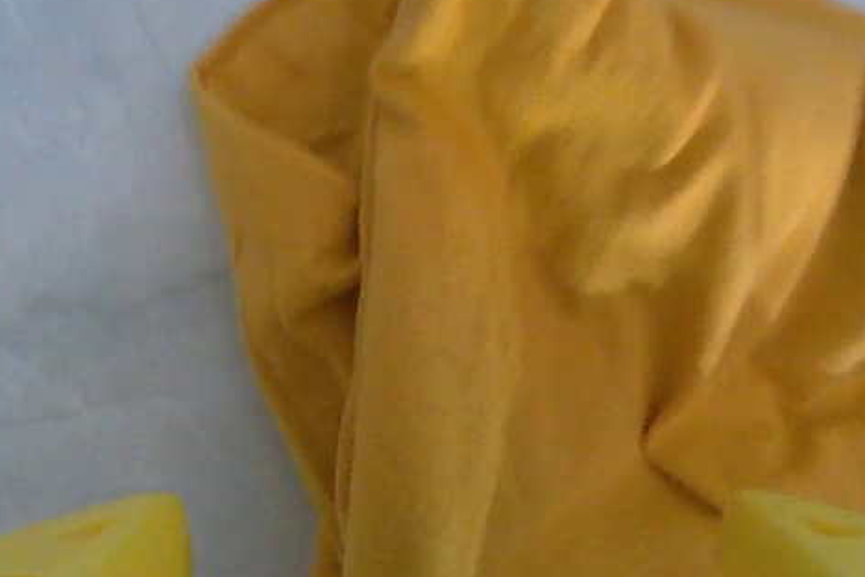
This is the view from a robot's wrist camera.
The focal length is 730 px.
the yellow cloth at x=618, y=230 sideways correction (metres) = right: 0.027
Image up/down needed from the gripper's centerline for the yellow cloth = up
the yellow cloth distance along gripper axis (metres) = 0.040
